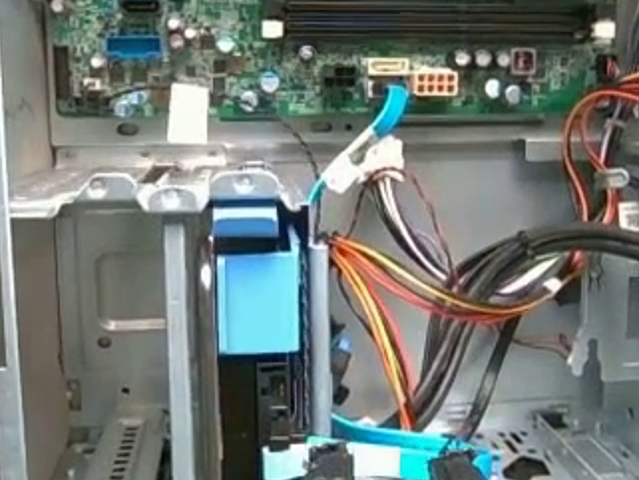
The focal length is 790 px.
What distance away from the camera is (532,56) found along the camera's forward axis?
0.35 meters

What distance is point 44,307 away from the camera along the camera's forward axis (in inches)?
13.07

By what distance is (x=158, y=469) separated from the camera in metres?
0.32

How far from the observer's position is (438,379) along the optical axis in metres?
0.32

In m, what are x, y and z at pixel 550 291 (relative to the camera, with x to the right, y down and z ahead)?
(0.096, 0.021, 0.326)

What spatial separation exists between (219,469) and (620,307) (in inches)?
7.59

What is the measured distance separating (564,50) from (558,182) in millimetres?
63

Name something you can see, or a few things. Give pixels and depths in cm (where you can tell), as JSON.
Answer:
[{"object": "disk", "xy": [259, 311], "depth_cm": 21.1}, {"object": "light-blue flat cable", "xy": [377, 461]}]

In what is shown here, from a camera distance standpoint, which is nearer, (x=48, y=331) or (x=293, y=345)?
(x=293, y=345)

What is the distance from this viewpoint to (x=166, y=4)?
0.33 metres

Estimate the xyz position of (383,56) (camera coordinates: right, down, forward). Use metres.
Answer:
(0.028, -0.081, 0.345)

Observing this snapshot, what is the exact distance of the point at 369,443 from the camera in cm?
27.7

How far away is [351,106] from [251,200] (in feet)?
0.50

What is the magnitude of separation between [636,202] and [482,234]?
0.07m

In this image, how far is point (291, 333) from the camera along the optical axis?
213mm

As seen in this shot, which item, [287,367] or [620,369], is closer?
[287,367]

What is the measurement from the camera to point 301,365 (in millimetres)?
223

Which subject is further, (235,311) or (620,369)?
(620,369)
